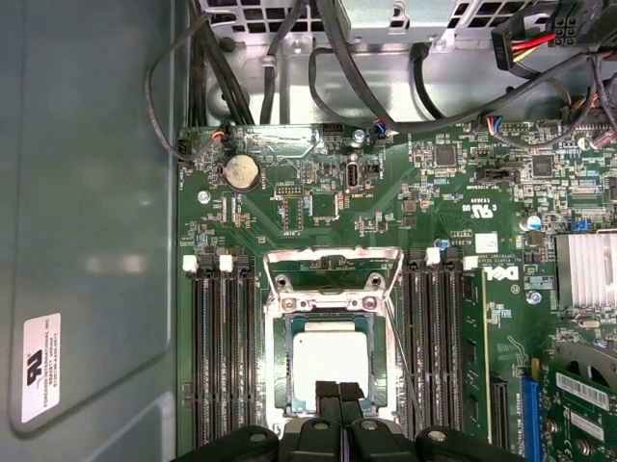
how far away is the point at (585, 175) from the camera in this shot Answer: Roughly 227 mm from the viewpoint.
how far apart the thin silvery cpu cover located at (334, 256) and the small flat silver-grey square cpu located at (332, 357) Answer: ~58 mm
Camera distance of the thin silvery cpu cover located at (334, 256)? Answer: I'd say 227 mm.
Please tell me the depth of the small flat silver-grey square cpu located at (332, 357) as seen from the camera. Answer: Depth: 215 mm.
